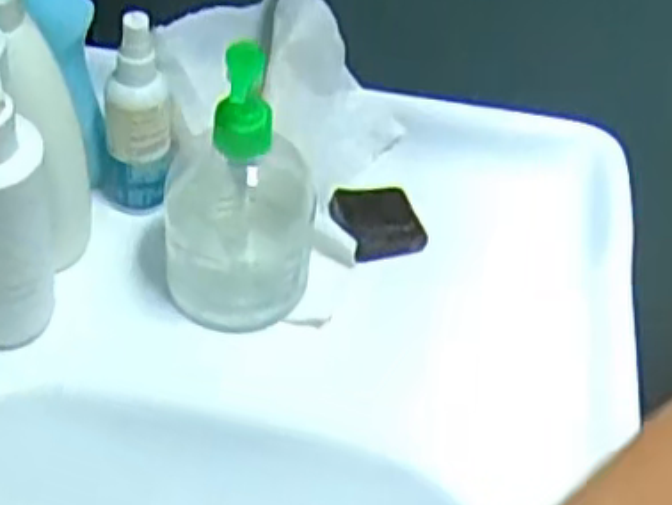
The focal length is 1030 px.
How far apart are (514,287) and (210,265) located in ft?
0.909

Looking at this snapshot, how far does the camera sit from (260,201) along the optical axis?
0.586 metres

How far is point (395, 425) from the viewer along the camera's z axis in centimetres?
82.9

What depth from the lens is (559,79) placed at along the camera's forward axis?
1475mm

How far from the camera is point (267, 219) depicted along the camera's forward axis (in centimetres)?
59.0

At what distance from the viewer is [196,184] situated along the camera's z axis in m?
0.600

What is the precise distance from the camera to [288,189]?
58.8cm

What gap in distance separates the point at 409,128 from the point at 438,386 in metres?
0.222

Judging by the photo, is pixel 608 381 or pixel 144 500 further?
pixel 608 381

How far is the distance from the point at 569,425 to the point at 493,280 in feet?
0.460

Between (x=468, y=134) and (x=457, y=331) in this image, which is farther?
(x=457, y=331)

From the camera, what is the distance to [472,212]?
28.77 inches

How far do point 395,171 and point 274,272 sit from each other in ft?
0.510

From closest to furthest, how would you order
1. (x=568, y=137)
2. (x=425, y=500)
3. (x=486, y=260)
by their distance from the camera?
(x=425, y=500) → (x=568, y=137) → (x=486, y=260)

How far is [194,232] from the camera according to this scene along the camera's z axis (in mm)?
577

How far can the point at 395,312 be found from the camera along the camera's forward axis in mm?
787

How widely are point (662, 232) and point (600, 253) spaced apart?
0.726 metres

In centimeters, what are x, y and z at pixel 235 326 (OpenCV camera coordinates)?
(-5.8, 4.3, 60.0)

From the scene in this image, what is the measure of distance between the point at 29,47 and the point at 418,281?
1.183ft

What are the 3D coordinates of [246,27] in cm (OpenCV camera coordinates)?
(-6.2, -15.5, 70.3)

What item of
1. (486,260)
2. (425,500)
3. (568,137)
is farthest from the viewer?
(486,260)

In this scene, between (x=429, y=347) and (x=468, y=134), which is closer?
(x=468, y=134)

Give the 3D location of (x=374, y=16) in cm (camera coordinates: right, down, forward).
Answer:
(4.7, -29.3, 127.9)
